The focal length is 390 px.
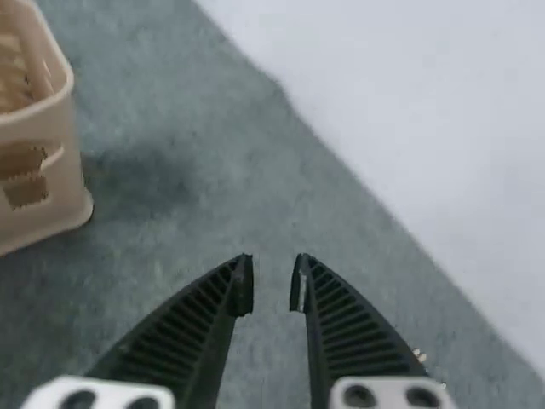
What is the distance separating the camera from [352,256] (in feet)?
1.281

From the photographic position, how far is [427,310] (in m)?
0.392

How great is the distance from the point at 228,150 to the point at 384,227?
0.613ft

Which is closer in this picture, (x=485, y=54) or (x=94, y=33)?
(x=485, y=54)

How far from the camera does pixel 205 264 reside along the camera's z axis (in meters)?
0.339

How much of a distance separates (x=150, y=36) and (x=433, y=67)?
1.003 feet

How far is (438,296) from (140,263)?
297 mm

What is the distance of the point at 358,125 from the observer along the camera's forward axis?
0.424 m

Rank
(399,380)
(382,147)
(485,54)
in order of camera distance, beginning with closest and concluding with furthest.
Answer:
(399,380), (485,54), (382,147)

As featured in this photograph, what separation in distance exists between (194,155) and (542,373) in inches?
16.84

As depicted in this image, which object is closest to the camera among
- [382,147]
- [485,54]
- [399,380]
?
[399,380]

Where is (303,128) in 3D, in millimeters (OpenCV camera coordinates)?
(40, -84, 445)

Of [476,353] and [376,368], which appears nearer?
[376,368]

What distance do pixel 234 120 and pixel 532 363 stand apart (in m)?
0.407

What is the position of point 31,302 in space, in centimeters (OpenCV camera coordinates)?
(-17.5, 7.4, 28.6)

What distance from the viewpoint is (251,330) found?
0.327 m

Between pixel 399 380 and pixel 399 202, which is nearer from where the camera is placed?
pixel 399 380

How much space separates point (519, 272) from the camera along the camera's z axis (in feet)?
1.269

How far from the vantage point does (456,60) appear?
0.330m

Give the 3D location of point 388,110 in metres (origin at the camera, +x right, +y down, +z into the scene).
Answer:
(0.121, -0.092, 0.394)

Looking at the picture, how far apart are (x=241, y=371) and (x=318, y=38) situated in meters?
0.329

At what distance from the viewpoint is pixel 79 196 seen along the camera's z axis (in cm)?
29.9

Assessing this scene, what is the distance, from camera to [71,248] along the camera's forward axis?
0.311 meters
